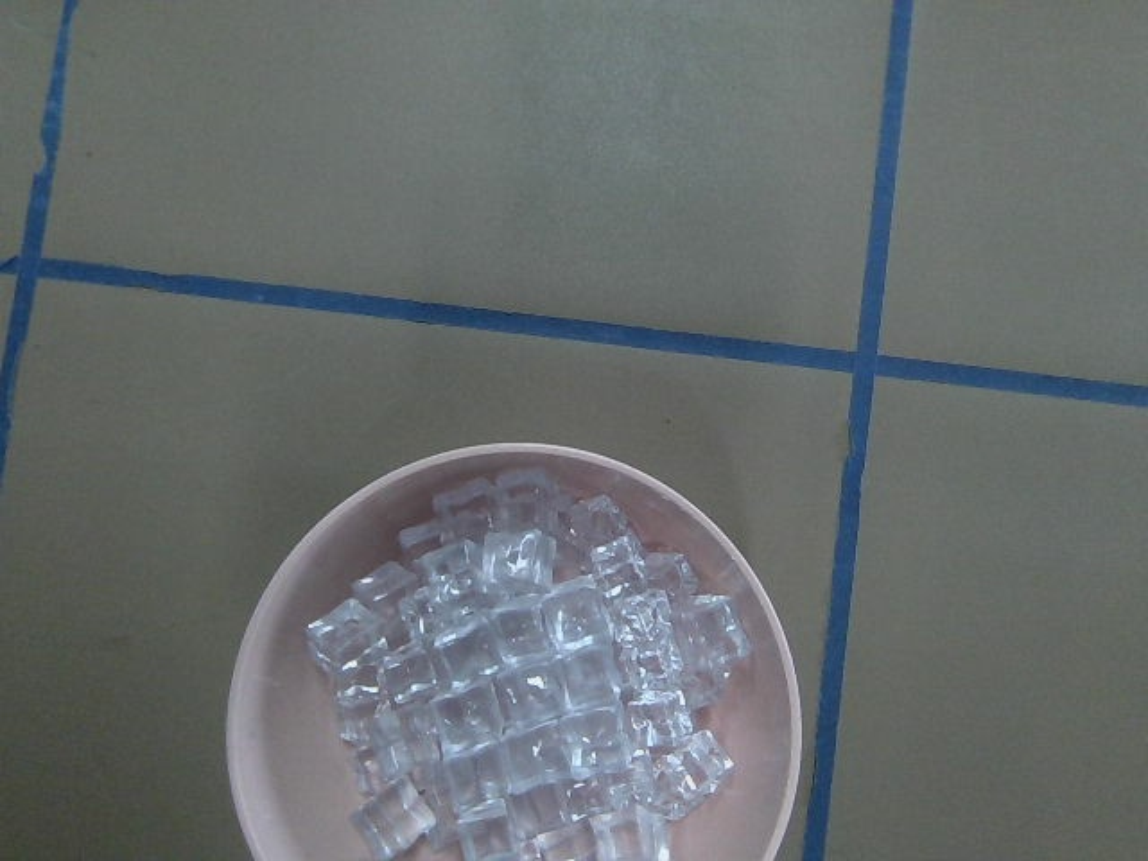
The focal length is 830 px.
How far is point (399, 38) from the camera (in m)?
0.406
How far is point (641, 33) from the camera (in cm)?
40.6
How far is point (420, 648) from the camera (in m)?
0.340
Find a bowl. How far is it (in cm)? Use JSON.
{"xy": [289, 761], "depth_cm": 32.0}
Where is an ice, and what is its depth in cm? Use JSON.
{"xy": [469, 718], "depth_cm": 33.2}
